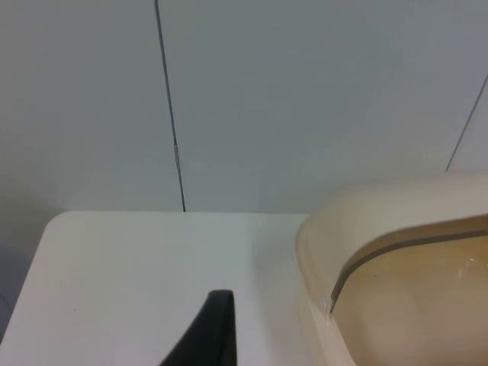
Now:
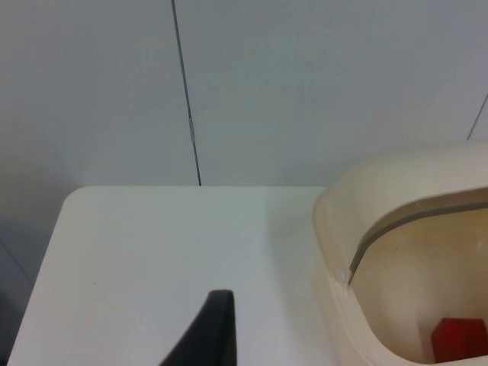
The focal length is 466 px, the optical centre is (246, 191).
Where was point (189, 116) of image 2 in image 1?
[175, 143]
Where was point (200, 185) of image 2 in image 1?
[184, 211]
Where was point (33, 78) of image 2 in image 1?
[20, 103]
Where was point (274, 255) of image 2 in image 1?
[257, 282]
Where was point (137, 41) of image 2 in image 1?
[125, 69]
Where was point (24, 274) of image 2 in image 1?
[1, 300]
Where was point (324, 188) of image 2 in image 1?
[307, 216]
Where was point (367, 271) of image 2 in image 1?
[349, 300]
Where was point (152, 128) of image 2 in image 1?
[137, 154]
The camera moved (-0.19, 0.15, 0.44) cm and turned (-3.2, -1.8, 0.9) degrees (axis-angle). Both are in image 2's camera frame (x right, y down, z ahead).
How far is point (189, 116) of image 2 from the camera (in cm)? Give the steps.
Same point in image 1: (175, 143)
Lens distortion: small
Without the rotation = (175, 143) rotated by (3.2, 1.8, -0.9) degrees = (189, 118)
Disparity in y = 118 - 116 = 2 px, too small to triangulate
Depth ≈ 65.2 cm
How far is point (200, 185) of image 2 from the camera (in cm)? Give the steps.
Same point in image 1: (184, 211)
Lens distortion: small
Without the rotation = (184, 211) rotated by (3.2, 1.8, -0.9) degrees = (199, 186)
Disparity in x = 199 - 200 = -1 px, too small to triangulate
Depth ≈ 76.7 cm
